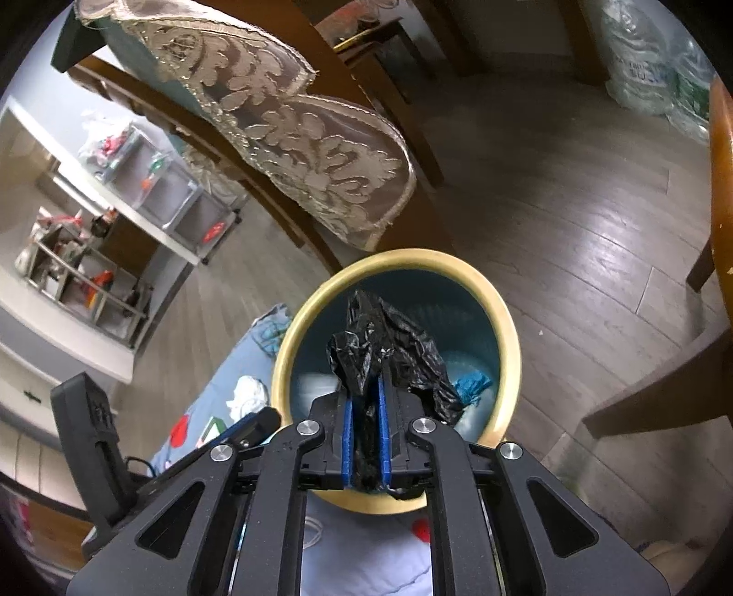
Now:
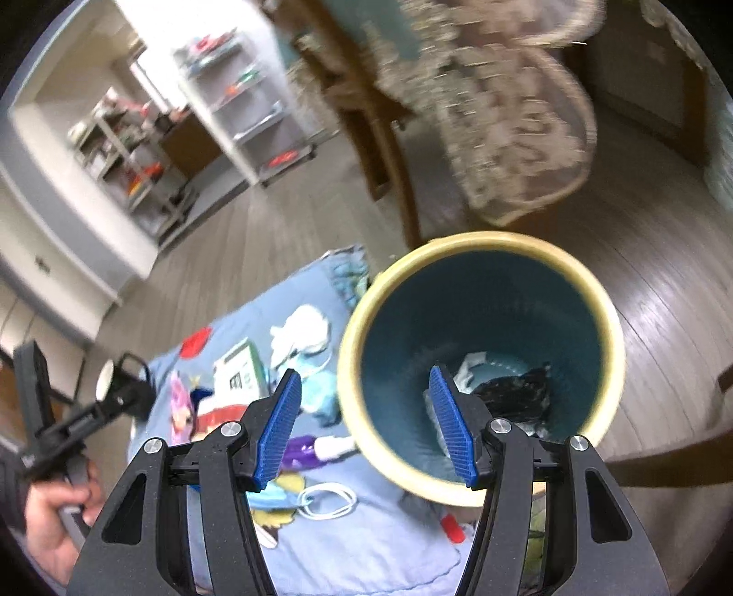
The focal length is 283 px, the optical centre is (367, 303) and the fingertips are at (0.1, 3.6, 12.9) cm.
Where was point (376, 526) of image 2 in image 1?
[347, 545]
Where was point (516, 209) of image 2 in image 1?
[370, 233]
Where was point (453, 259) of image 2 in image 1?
[344, 295]
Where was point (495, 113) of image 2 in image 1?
[300, 168]
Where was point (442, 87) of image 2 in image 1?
[258, 162]
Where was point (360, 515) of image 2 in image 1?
[331, 539]
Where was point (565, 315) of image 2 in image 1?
[460, 309]
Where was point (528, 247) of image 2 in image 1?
[400, 260]
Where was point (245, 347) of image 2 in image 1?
[213, 424]
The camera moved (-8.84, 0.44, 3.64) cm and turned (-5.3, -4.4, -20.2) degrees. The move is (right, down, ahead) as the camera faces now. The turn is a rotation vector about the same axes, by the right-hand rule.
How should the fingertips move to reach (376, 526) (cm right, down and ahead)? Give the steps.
Same point in image 1: (347, 545)
Lens distortion: too large to triangulate
Depth by eye: about 18.5 cm
Right of the camera: about 0.8 cm
Down from the camera: about 19.0 cm
Offset = (right, down, depth) - fingertips = (0.8, 19.0, 18.5) - (0.1, 3.6, 12.9) = (0.7, 15.4, 5.6) cm
Between the fingers? no
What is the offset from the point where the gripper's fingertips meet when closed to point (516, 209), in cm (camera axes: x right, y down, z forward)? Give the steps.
Same point in image 1: (370, 233)
Lens distortion: too large to triangulate
Depth by eye: about 23.2 cm
Right of the camera: about 14.2 cm
Down from the camera: about -8.9 cm
Offset = (right, down, depth) - fingertips = (14.2, -8.9, 23.2) - (0.1, 3.6, 12.9) = (14.1, -12.5, 10.3) cm
Between the fingers? no
